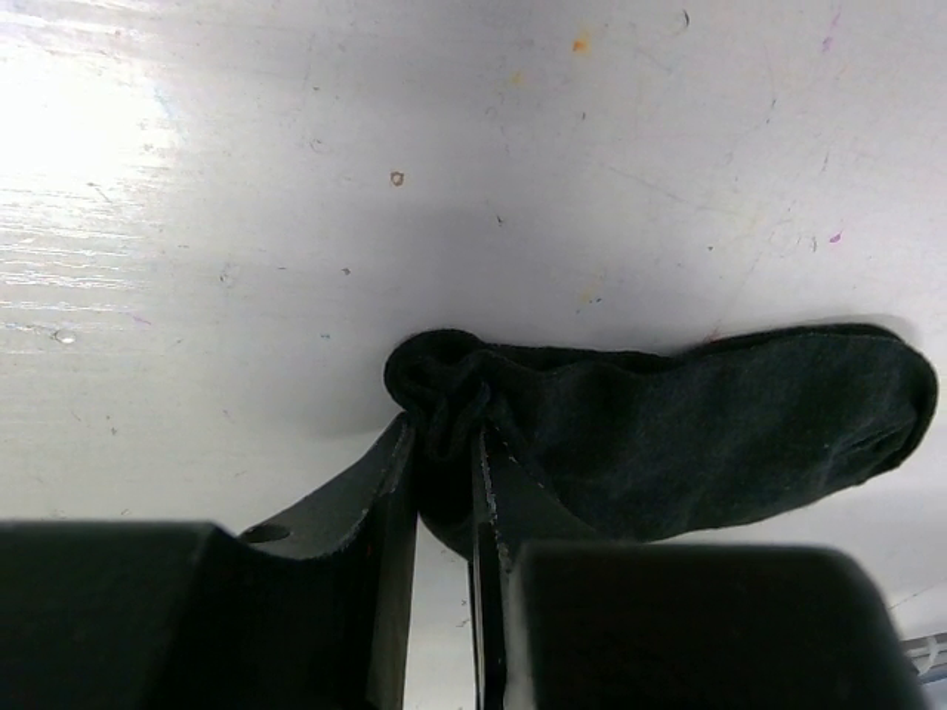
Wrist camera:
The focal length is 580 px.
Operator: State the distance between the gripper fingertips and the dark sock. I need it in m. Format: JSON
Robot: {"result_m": 0.103}
